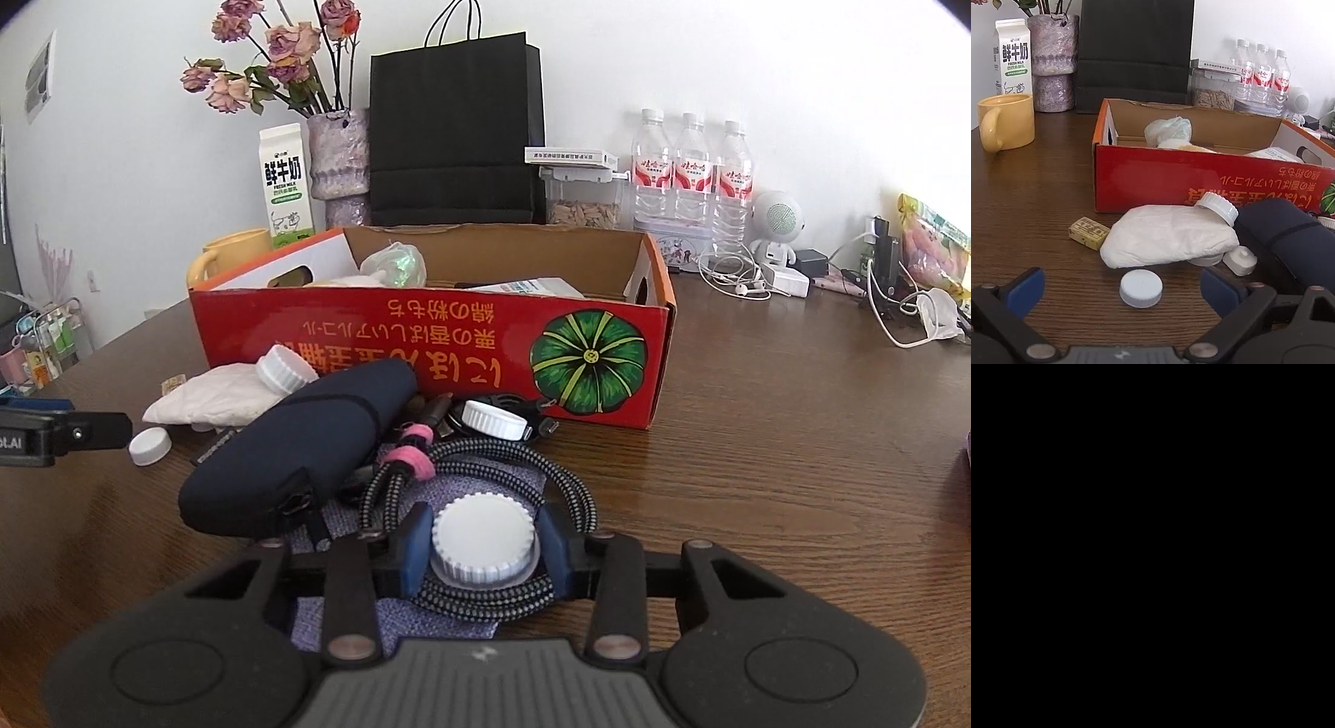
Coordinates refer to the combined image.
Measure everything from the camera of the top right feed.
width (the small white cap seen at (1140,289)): 30 mm
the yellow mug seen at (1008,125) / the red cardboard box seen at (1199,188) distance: 305 mm
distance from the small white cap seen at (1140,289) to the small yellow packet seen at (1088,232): 70 mm
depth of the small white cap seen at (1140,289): 184 mm
